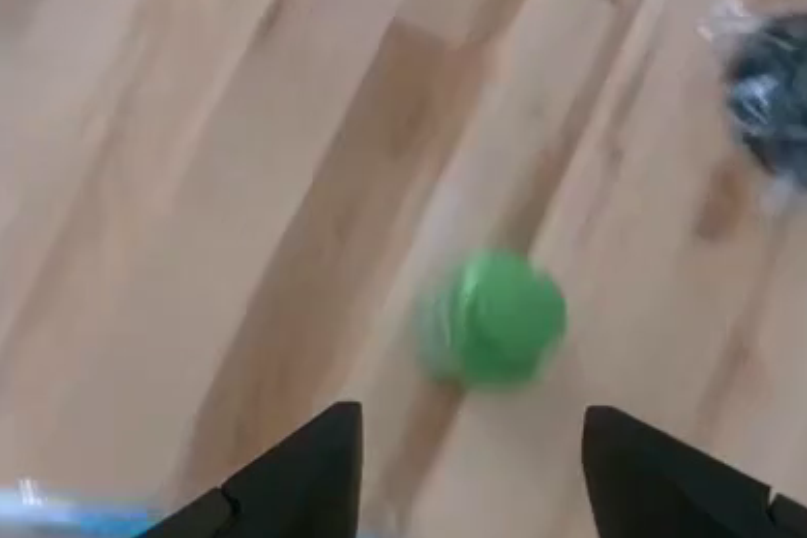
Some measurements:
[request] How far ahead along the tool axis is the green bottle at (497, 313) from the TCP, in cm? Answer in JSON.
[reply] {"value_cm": 5.5}
